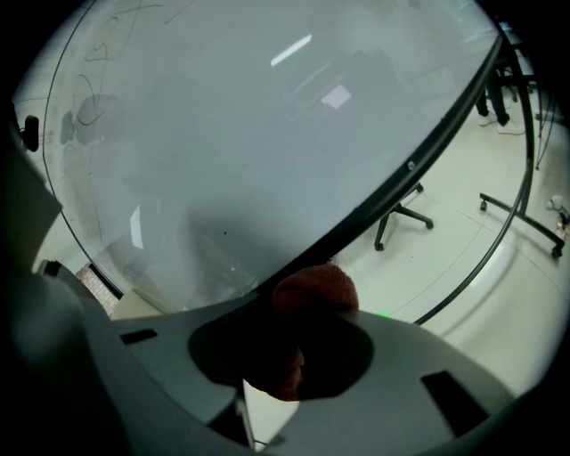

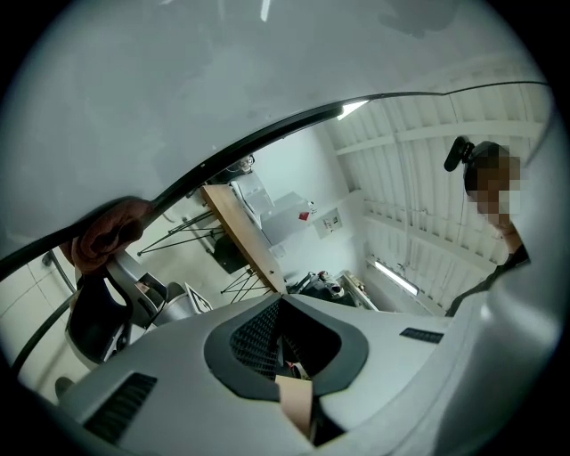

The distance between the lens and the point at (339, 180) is two hundred sixty-eight centimetres.
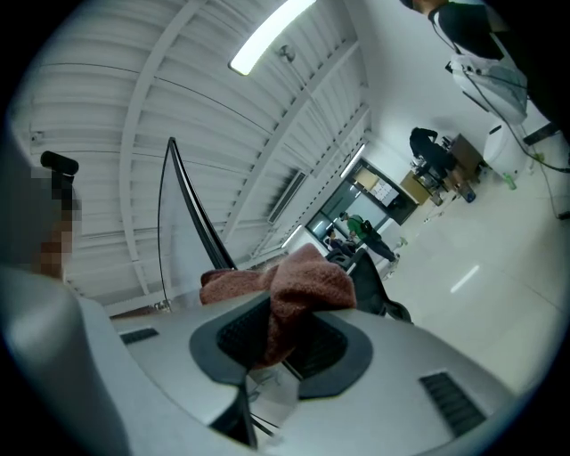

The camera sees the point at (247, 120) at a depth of one hundred thirty-nine centimetres.
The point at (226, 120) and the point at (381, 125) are three hundred seventy-seven centimetres apart.
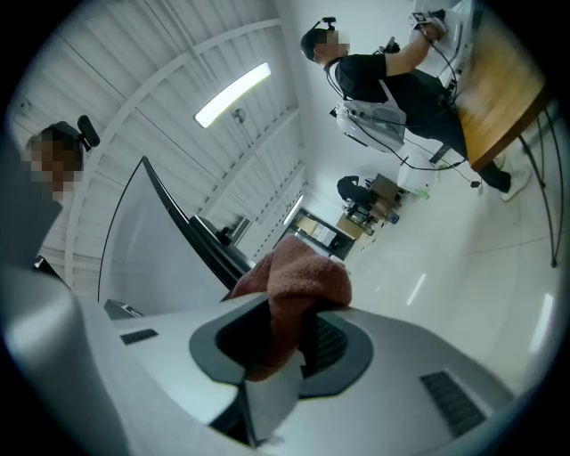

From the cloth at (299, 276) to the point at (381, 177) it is three hundred twenty-three centimetres.
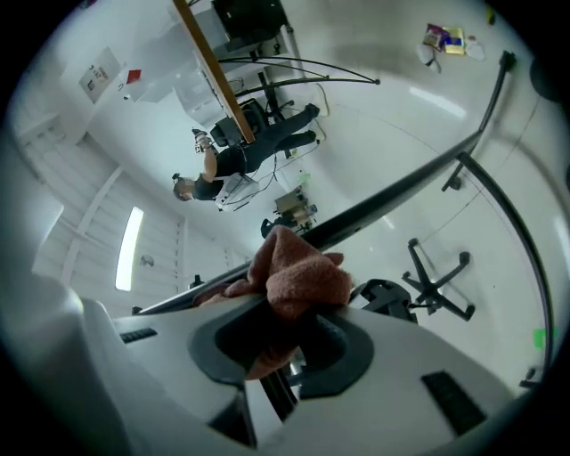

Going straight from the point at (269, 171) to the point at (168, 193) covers two hundred two centimetres.
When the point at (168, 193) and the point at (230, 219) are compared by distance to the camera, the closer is the point at (168, 193).
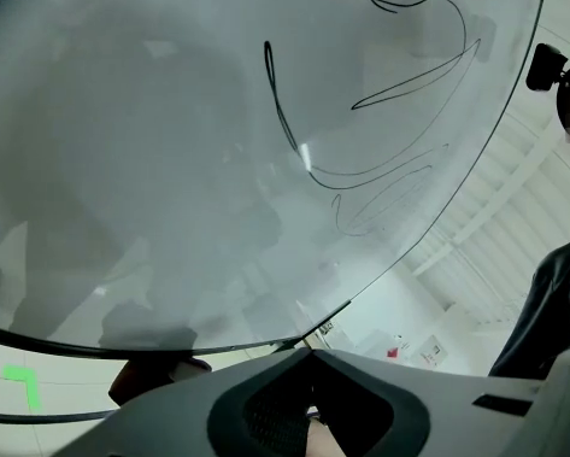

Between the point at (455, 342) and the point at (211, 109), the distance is three hundred eighty-four centimetres.
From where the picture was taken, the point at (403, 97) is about thirteen centimetres away.
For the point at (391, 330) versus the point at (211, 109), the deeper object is the point at (391, 330).
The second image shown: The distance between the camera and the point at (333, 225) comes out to two hundred seventy-seven centimetres.
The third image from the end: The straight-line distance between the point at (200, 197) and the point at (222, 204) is fifty-four centimetres.
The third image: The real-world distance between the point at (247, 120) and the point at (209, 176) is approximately eighty-seven centimetres.
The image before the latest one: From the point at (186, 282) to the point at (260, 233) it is two hundred fifty-six centimetres.
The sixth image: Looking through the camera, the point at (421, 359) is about one hundred ninety-three centimetres away.
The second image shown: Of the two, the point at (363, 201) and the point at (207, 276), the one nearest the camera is the point at (207, 276).
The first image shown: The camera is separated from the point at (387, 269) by seventy-four centimetres.
